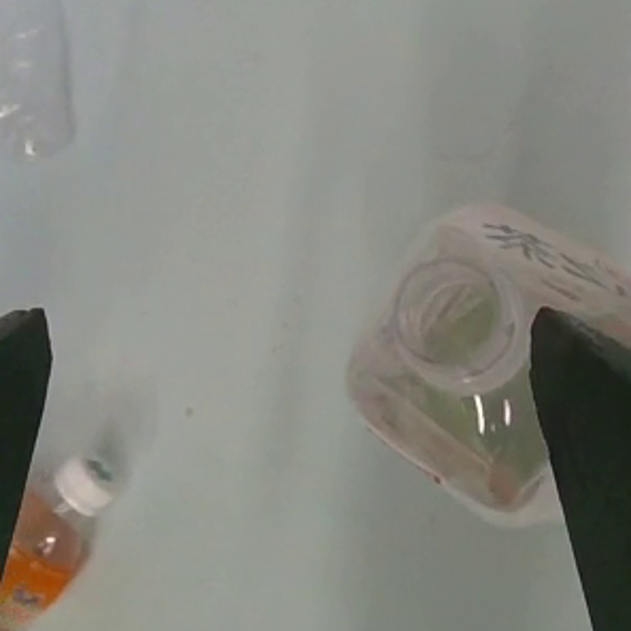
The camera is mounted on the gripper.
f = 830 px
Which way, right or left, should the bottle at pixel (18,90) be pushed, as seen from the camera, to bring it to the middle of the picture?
right

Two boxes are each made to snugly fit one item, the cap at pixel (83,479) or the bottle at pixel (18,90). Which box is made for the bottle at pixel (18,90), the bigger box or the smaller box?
the bigger box

